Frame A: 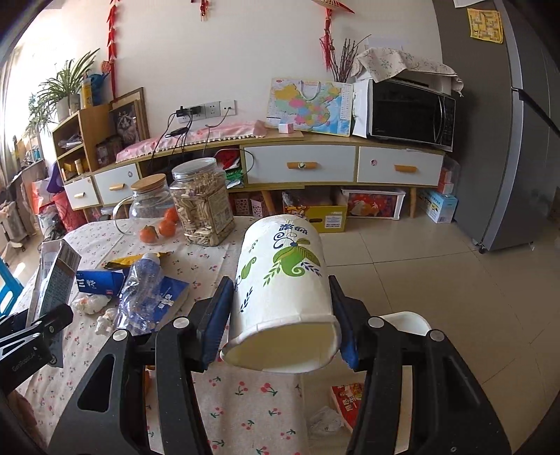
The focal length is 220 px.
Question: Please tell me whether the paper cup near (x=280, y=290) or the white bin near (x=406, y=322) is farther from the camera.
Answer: white bin

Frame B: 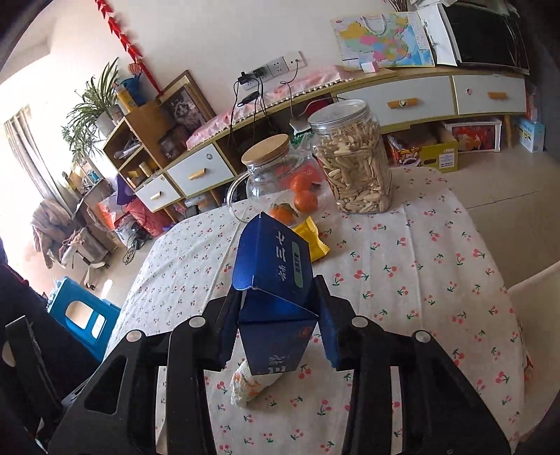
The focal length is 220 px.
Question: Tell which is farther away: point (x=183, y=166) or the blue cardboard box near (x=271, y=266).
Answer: point (x=183, y=166)

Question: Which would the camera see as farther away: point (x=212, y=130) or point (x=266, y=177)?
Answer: point (x=212, y=130)

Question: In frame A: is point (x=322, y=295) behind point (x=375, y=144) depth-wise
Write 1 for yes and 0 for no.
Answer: 0

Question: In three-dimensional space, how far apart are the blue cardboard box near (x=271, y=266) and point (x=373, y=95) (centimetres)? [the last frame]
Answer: 79

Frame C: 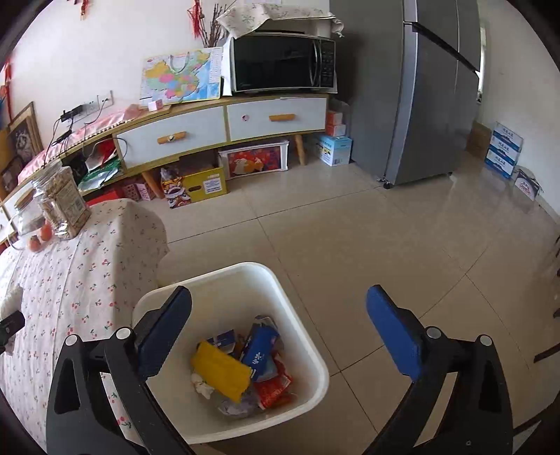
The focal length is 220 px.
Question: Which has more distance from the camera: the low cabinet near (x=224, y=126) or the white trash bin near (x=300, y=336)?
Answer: low cabinet

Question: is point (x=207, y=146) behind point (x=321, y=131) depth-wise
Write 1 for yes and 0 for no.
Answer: 0

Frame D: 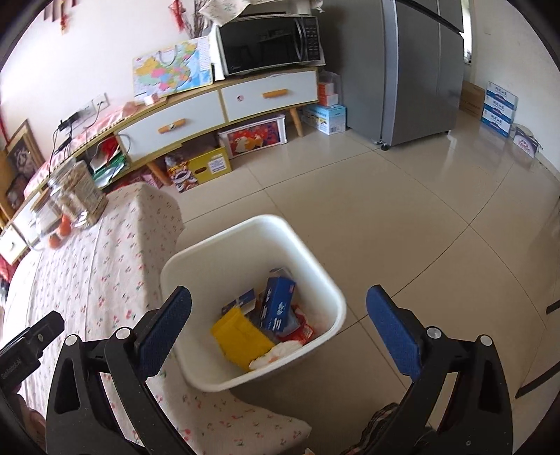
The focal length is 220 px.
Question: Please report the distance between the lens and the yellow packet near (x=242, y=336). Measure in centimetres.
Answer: 32

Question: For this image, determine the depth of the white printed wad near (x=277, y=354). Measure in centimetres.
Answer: 32

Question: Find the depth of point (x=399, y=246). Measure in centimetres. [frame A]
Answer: 85

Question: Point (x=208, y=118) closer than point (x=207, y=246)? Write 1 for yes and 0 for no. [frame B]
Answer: 0

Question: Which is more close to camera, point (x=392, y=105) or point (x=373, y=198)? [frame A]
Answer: point (x=392, y=105)

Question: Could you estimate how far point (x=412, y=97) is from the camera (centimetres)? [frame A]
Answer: 65

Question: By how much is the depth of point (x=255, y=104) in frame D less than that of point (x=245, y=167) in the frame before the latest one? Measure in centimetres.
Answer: 15

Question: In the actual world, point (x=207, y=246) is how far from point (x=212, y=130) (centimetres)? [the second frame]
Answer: 70

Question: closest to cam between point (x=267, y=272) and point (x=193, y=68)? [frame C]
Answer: point (x=267, y=272)

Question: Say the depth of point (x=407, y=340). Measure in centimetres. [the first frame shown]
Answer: 7

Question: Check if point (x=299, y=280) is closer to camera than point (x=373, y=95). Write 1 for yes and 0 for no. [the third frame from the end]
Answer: 1

